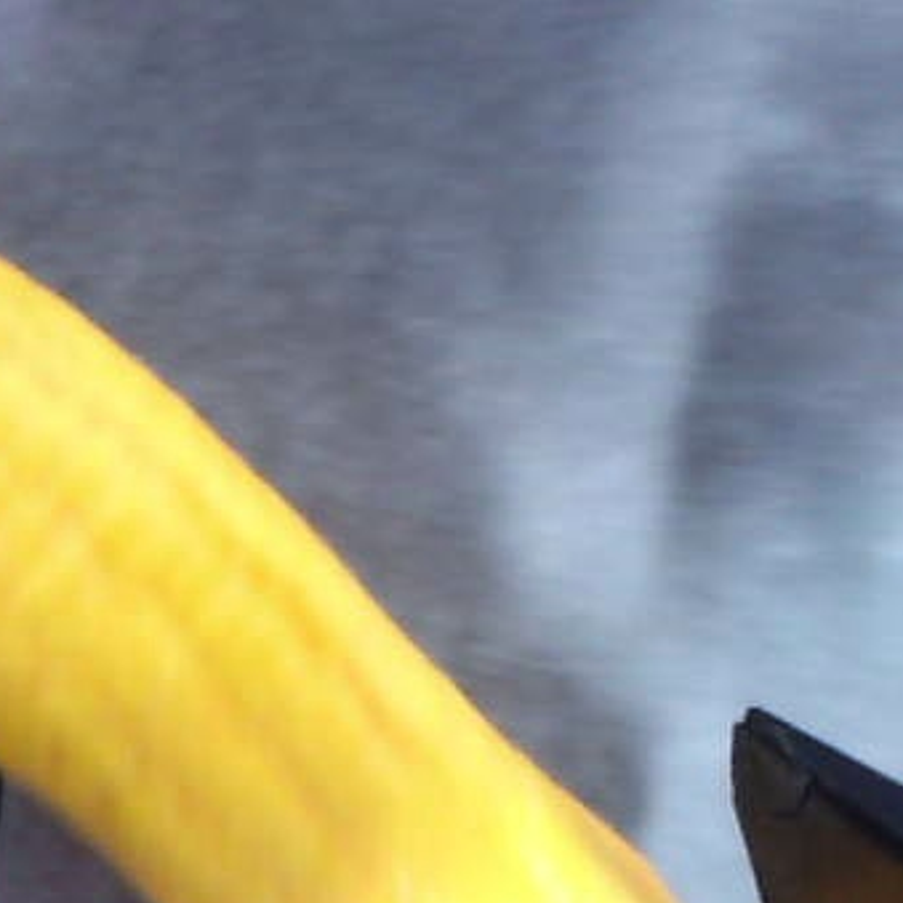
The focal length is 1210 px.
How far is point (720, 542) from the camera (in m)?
0.174
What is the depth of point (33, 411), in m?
0.115
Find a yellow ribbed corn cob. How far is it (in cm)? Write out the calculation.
Pixel: (86, 576)
Edges: (87, 835), (349, 573)
Span in pixels = √((349 - 87)² + (835 - 573)²) = 371 px
Real span ≈ 3.8 cm
Distance = focal length × real span / span in pixels = 1210 × 3.8 / 371 = 12.4 cm
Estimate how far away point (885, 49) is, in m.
0.170
